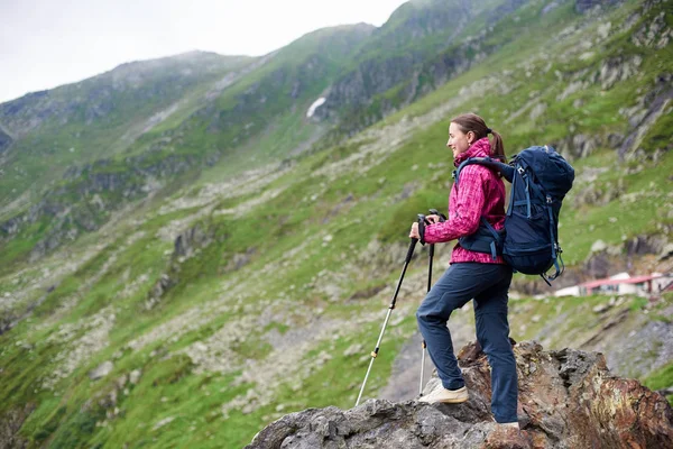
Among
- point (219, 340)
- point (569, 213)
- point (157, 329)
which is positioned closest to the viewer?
point (569, 213)

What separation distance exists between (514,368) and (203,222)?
69.9 metres

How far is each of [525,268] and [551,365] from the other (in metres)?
4.33

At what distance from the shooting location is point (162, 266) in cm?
7406

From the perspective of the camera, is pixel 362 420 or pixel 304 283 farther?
pixel 304 283

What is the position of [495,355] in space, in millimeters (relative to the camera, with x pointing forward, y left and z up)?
(7246, -2671, -2199)

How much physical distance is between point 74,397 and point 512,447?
5102cm

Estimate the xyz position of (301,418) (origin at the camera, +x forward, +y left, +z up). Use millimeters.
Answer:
(7898, 648, -3549)

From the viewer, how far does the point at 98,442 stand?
117 feet

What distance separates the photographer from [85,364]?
54.2m

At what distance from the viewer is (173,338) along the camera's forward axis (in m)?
43.3

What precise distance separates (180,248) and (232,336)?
3468 cm

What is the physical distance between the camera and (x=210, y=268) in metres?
61.6

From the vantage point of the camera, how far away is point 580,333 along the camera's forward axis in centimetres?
1922

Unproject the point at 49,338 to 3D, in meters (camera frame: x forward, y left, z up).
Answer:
(68.19, 45.38, -18.03)

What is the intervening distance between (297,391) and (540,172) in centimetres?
2558

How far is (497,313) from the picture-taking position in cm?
741

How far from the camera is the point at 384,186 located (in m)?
58.5

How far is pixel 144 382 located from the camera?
125 feet

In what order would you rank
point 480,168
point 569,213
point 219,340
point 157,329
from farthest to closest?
1. point 157,329
2. point 219,340
3. point 569,213
4. point 480,168

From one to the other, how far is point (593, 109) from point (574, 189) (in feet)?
55.6

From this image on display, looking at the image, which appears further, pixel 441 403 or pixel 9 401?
pixel 9 401
